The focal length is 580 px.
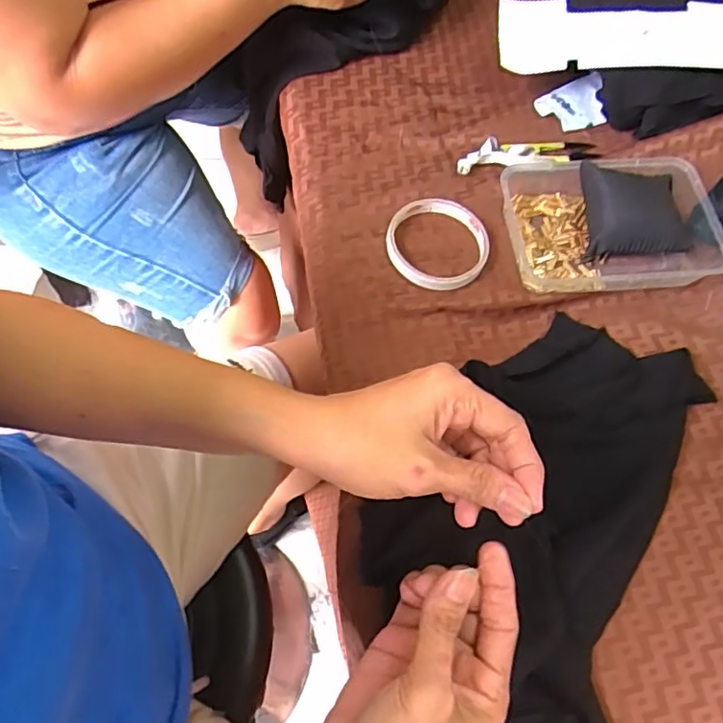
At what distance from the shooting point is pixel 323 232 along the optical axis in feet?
1.595

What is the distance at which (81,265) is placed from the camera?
661 mm

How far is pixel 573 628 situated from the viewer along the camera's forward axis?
0.372 metres

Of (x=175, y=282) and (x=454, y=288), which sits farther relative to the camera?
(x=175, y=282)

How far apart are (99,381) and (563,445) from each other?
0.320 m

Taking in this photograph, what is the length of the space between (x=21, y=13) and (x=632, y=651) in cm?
61.0

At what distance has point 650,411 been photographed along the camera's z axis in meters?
0.448

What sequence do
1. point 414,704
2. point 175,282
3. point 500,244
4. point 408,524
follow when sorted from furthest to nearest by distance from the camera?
point 175,282 → point 500,244 → point 408,524 → point 414,704

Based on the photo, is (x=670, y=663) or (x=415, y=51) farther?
(x=415, y=51)

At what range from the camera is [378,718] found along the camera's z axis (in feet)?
0.871

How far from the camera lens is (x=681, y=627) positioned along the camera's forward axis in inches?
15.66

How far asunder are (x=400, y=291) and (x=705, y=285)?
27.1 cm

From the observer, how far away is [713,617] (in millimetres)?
401

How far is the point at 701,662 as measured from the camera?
38.9cm

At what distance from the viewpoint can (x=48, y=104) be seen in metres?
0.456

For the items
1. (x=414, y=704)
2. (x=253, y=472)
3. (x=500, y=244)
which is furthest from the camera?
(x=253, y=472)

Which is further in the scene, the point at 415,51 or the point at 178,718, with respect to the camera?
the point at 415,51

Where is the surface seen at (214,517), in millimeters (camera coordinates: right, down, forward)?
(-133, 141, 520)

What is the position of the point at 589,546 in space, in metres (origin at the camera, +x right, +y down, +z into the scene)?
(0.157, 0.127, 0.397)

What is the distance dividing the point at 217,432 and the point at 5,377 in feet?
0.415

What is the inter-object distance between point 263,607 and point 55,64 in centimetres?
50.2

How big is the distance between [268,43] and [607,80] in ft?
1.046

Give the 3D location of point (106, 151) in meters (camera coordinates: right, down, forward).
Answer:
(-0.282, -0.233, 0.639)
